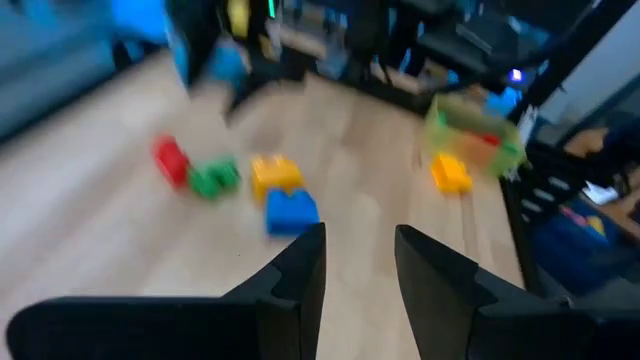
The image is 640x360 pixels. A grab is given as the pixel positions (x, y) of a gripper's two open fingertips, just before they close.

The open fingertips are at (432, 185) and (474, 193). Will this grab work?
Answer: Yes

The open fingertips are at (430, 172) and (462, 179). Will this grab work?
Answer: Yes

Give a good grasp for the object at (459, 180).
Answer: [[428, 162], [469, 191]]

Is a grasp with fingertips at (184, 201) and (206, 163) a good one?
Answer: Yes

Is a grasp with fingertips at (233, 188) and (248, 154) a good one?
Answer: No

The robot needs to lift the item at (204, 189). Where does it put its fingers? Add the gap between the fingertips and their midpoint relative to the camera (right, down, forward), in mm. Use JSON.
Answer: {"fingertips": [[184, 193], [200, 164]], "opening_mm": 56, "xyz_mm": [-174, -6, 432]}

